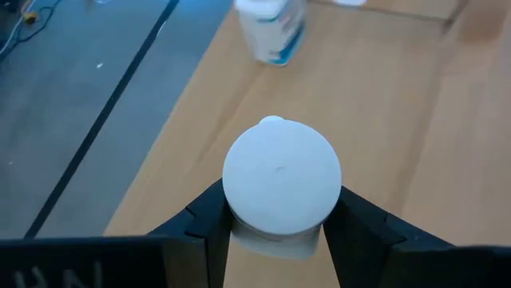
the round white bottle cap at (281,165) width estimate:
3.6 cm
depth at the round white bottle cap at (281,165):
8.5 cm
